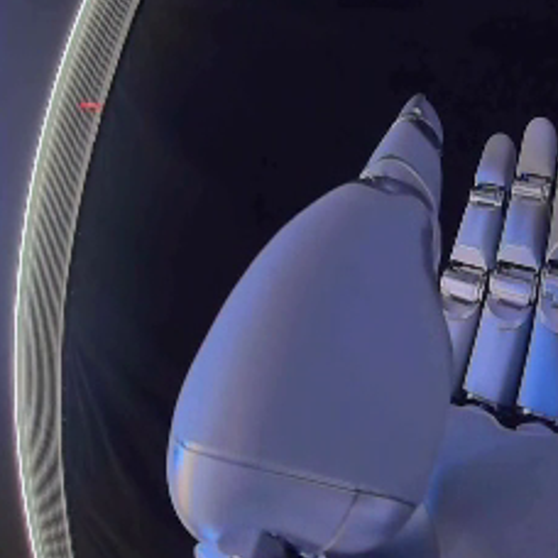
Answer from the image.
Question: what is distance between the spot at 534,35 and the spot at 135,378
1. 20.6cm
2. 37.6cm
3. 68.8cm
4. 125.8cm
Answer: 4

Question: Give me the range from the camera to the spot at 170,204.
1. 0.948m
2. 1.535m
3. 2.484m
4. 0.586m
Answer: 1

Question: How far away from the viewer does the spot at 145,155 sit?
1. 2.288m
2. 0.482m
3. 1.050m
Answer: 3

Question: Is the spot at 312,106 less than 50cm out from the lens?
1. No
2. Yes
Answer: 1

